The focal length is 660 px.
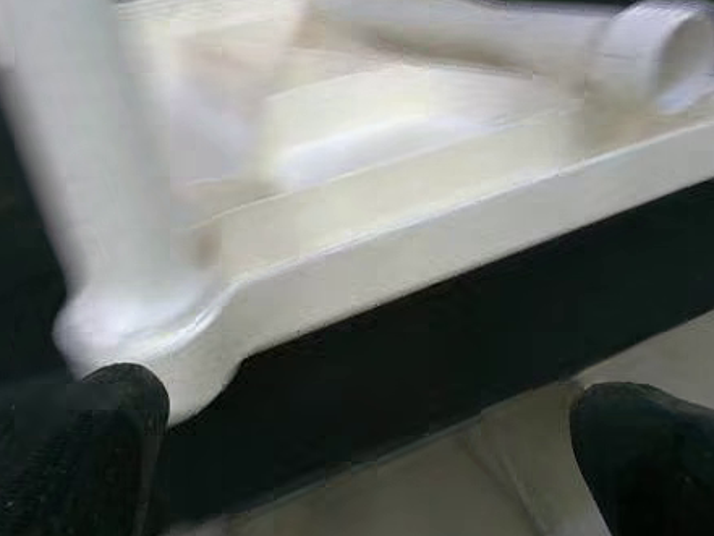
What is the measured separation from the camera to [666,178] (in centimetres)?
28.5

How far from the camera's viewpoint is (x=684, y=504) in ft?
0.25

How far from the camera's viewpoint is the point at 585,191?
0.868ft

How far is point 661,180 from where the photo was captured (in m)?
0.28

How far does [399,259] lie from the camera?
0.23 metres

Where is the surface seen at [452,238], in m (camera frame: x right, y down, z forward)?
(0.034, -0.010, 0.239)

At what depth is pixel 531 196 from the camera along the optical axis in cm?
25.1

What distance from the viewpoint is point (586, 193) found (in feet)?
0.87

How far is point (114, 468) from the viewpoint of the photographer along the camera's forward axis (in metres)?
0.08

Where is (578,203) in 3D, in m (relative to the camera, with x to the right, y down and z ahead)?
(0.087, -0.025, 0.265)

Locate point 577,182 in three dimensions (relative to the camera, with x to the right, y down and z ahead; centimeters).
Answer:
(8.5, -3.3, 26.0)

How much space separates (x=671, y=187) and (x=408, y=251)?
133 millimetres

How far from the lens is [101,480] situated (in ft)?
0.24
